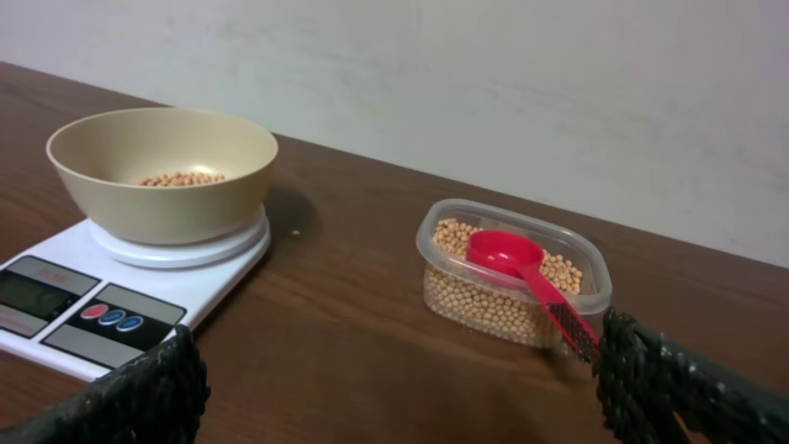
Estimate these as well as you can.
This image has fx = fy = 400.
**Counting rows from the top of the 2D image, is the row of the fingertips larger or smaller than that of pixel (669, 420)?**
Smaller.

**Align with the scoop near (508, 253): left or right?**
Right.

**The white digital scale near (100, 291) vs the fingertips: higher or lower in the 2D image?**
Higher.

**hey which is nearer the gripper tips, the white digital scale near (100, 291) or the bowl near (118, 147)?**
The white digital scale.

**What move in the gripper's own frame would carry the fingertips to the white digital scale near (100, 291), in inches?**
Left 8.3 inches; down 3.7 inches; forward 6.5 inches.

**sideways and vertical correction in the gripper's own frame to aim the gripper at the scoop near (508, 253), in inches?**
Right 4.0 inches; down 4.0 inches.

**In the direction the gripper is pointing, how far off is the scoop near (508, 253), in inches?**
9.3 inches.

